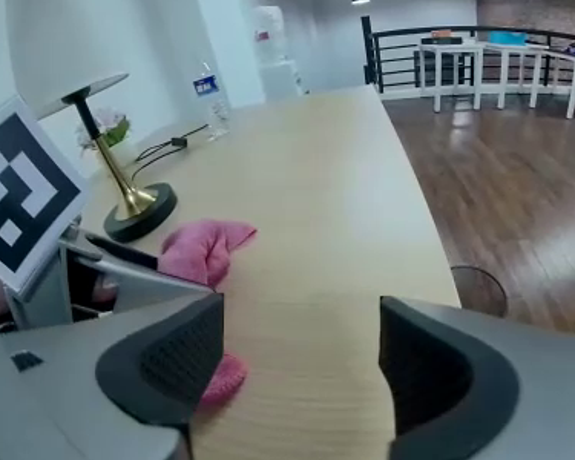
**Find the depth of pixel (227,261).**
Pixel (227,261) sits about 23.1 centimeters away.

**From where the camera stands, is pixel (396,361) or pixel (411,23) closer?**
Pretty sure it's pixel (396,361).

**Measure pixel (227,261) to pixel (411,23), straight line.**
620.5 centimeters

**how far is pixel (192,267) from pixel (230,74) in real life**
About 135.2 centimeters, straight-line.

